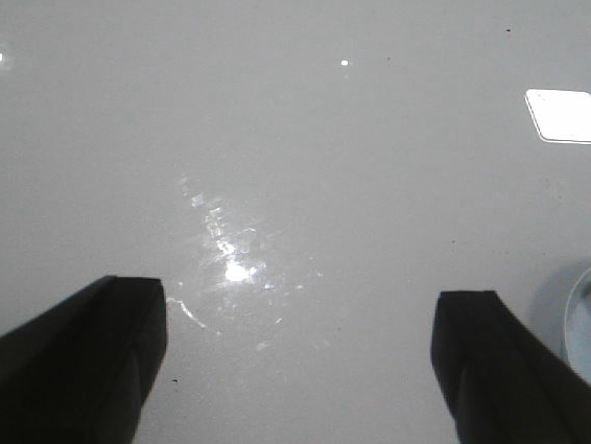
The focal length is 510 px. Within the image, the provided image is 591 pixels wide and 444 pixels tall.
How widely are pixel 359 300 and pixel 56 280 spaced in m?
0.22

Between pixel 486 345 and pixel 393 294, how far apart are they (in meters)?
0.30

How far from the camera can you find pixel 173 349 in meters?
0.35

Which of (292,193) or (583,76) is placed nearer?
(292,193)

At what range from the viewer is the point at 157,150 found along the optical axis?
17.94 inches

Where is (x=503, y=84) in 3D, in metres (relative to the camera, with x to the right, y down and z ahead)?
(0.221, -0.146, 0.536)

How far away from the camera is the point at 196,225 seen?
41.1 cm

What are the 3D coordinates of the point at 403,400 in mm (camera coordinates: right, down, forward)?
(71, 117, 340)

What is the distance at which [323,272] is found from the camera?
39.3 cm

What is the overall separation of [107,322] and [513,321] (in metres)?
0.07

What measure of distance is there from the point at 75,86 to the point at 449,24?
41.8 cm

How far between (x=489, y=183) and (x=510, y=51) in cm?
20.8

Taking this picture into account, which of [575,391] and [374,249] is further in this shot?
[374,249]

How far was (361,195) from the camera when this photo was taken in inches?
17.24

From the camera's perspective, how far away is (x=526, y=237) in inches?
16.59

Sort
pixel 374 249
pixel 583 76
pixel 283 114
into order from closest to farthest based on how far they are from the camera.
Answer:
1. pixel 374 249
2. pixel 283 114
3. pixel 583 76

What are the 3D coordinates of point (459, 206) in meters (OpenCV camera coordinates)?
(0.141, -0.013, 0.437)

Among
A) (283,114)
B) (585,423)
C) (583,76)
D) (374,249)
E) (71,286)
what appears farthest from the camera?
(583,76)

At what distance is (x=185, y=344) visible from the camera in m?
0.35

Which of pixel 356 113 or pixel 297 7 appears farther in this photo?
pixel 297 7

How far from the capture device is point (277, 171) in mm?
448

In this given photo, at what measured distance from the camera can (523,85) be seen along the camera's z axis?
0.54m

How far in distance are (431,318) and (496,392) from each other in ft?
1.00
